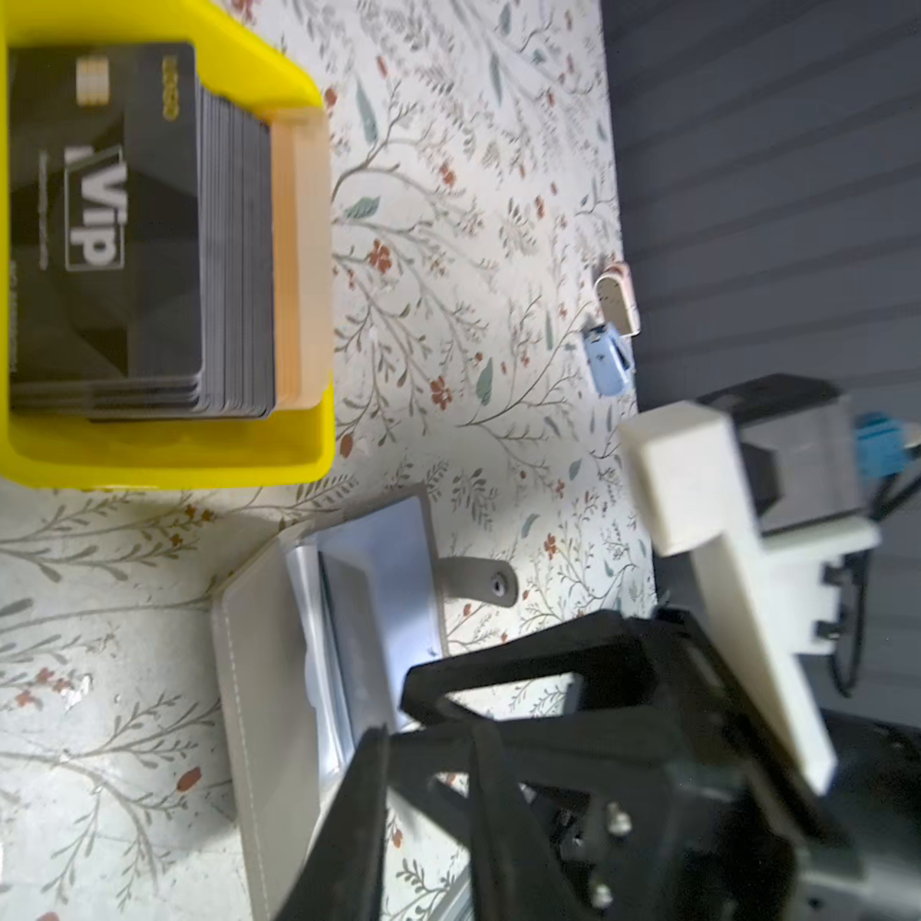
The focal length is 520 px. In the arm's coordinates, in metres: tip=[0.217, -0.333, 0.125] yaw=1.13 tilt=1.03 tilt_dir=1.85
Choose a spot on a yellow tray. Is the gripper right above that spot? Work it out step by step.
Yellow tray: at (269, 94)
Where the gripper would land: (140, 669)
Gap right in the picture: about 0.015 m
Gap up in the picture: about 0.181 m
Picture right, in the arm's axes = (cos(yaw), sin(yaw)) = (cos(1.13), sin(1.13)) = (0.427, 0.904)
Picture up, in the arm's axes = (-sin(yaw), cos(yaw)) = (-0.904, 0.427)
Move = gap right * picture right + gap up * picture up = 0.015 * (0.427, 0.904) + 0.181 * (-0.904, 0.427) = (-0.157, 0.091) m
Target = tip + move = (0.217, -0.333) + (-0.157, 0.091) = (0.060, -0.242) m
Length of the move = sqrt((-0.157)^2 + 0.091^2) = 0.181 m
Lined up (within 0.02 m)? 0.181 >= 0.02, so no
